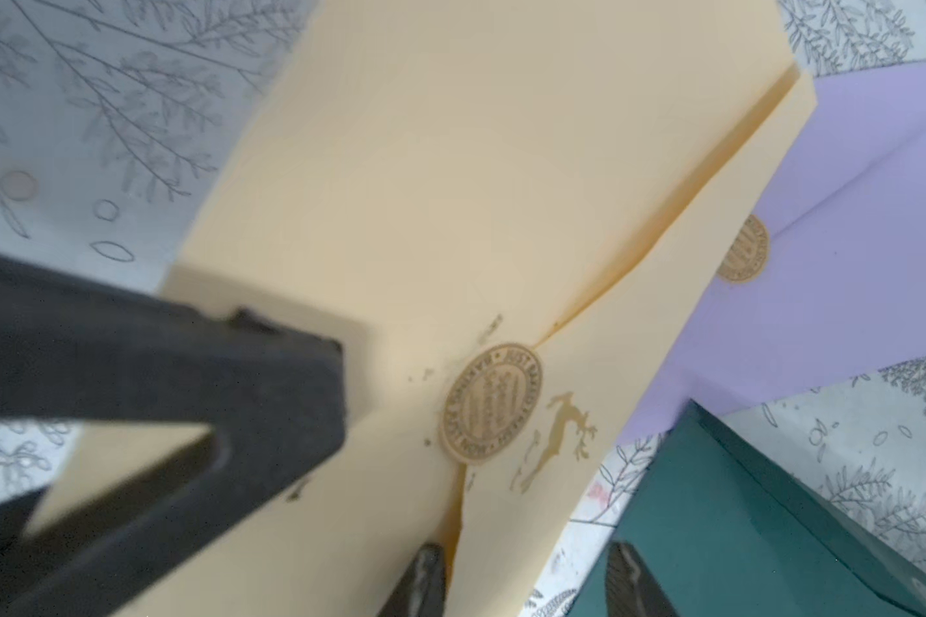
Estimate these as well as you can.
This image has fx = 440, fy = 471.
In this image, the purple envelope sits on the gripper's right.
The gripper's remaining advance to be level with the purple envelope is ten centimetres.
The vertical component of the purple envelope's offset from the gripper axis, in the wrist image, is two centimetres up.
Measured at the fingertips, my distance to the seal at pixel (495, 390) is four centimetres.
